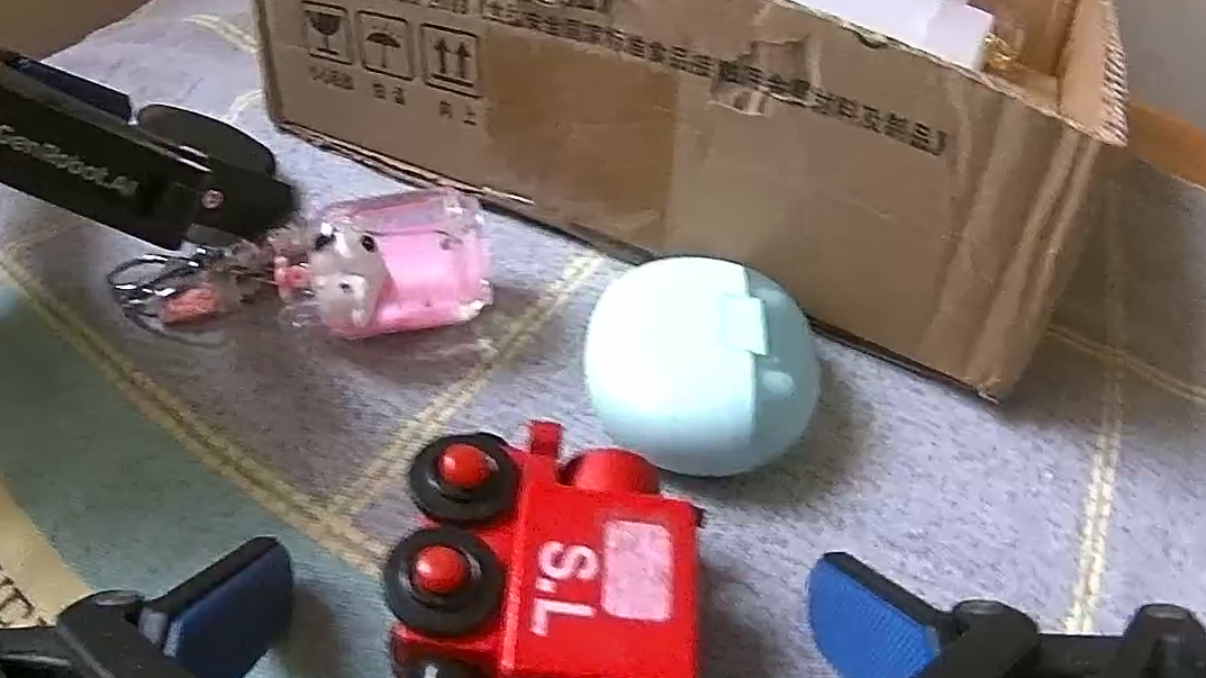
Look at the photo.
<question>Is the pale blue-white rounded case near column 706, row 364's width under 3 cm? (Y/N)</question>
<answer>N</answer>
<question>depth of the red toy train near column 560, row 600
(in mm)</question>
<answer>roughly 113 mm</answer>
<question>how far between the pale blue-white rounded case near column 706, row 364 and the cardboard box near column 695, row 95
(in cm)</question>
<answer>roughly 6.3 cm</answer>
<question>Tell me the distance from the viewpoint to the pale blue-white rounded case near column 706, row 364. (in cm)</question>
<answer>roughly 16.8 cm</answer>
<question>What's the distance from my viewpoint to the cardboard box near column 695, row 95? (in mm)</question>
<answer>roughly 183 mm</answer>
